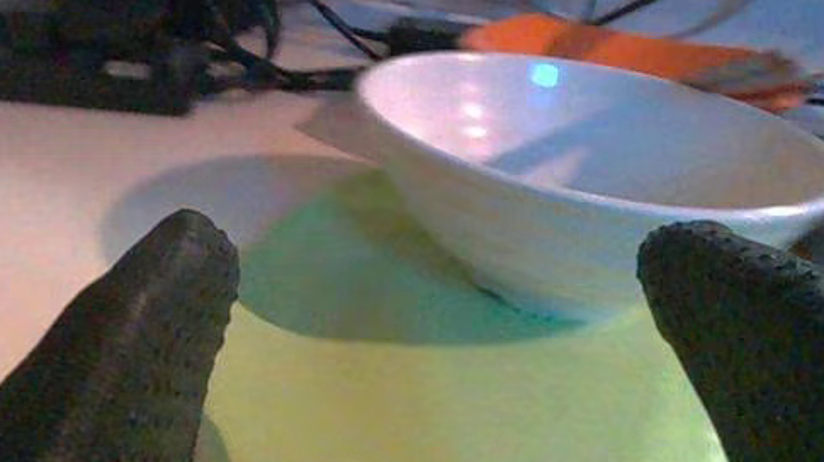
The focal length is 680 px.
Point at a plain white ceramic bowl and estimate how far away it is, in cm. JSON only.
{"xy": [539, 167], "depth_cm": 28.4}
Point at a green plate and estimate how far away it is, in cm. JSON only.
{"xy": [437, 447], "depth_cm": 17.7}
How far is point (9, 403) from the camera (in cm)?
6.2
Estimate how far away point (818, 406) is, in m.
0.067
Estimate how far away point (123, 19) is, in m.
0.371
